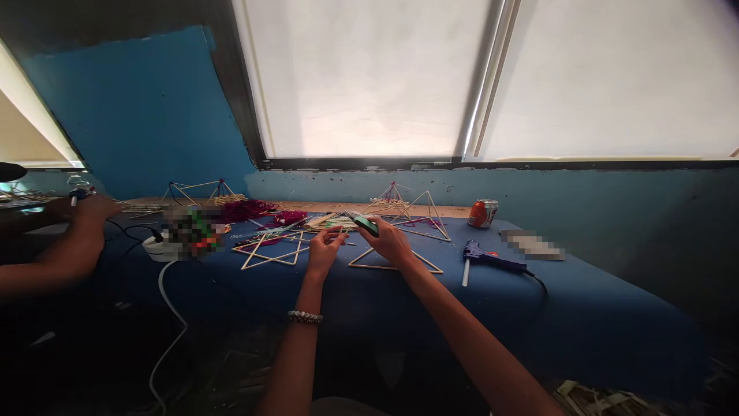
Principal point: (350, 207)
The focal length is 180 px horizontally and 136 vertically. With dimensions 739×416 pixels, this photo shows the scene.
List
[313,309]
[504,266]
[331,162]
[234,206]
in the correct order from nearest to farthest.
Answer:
[313,309], [504,266], [234,206], [331,162]

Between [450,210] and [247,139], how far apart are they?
1055 millimetres

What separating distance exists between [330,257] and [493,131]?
91.0 cm

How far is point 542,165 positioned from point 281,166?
1191 millimetres

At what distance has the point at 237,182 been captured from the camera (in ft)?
3.469

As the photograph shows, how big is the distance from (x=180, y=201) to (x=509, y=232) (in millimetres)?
1349

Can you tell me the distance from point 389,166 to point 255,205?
64.3cm

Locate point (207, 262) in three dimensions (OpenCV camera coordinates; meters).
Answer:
(-0.322, 0.163, 0.411)

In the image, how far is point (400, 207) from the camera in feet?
2.289

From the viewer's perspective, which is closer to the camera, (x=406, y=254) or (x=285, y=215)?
(x=406, y=254)

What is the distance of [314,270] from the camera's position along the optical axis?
33.6 cm

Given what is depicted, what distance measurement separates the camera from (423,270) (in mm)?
337

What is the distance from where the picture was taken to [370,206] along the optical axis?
744 mm

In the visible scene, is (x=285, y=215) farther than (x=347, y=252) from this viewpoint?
Yes

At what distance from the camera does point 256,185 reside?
1.037m

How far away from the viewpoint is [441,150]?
0.803 metres

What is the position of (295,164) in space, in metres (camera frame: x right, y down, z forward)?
(-0.283, -0.295, 0.941)

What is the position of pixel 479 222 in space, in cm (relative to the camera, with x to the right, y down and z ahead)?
(40.9, 5.9, 58.4)

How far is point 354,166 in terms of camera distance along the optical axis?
894 mm

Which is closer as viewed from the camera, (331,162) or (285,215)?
(285,215)

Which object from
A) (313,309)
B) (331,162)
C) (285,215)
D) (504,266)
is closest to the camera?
(313,309)

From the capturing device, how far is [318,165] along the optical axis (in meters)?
0.924

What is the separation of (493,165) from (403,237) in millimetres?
758
